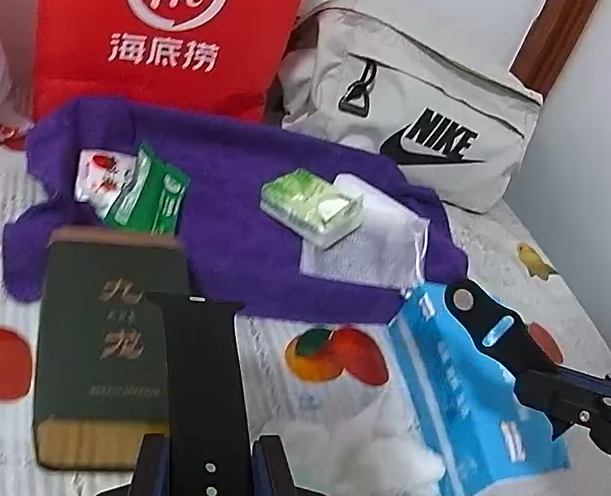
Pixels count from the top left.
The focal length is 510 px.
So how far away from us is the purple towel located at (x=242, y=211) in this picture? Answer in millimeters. Its depth is about 424 mm.
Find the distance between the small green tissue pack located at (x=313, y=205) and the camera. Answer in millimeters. 409 mm, roughly.
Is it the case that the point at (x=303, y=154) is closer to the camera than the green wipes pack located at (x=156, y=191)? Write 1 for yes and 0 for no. 0
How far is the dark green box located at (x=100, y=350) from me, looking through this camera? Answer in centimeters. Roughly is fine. It's 21 cm away.
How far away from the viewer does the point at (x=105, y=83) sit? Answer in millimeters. Maybe 414 mm.
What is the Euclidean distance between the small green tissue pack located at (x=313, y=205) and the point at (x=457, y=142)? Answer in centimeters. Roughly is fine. 24 cm
